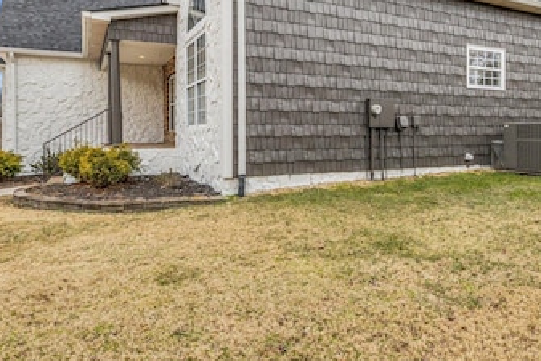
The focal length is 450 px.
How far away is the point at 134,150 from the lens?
30.8 ft

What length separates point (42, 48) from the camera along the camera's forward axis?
12.3 meters

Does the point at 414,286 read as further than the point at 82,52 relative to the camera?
No

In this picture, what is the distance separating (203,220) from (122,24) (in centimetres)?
567

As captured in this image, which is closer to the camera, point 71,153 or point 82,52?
point 71,153

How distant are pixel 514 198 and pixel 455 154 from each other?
2.79 metres

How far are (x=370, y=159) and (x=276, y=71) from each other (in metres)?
2.35

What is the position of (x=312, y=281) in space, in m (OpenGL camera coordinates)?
(0.34, -0.75, -3.50)

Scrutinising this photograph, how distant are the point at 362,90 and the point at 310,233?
152 inches

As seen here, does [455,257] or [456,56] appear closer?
[455,257]

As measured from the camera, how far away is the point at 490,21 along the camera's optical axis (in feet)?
29.1

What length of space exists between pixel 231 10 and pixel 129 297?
4.81m

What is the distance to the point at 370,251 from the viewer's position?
4146 millimetres

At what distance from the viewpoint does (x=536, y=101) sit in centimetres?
953

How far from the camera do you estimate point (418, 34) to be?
818 centimetres

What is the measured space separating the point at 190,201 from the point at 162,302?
3579 millimetres

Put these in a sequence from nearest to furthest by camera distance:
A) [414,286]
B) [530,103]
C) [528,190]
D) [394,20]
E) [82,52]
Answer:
1. [414,286]
2. [528,190]
3. [394,20]
4. [530,103]
5. [82,52]

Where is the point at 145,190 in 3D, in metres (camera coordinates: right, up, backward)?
(-2.02, -0.12, -7.79)

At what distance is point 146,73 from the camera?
13.1 metres

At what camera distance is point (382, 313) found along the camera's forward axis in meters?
2.90

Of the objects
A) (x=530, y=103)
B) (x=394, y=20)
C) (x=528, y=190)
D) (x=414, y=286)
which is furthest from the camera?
(x=530, y=103)

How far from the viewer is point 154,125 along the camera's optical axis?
13.2 meters

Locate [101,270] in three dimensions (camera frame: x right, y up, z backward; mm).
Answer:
(-1407, -740, -4131)
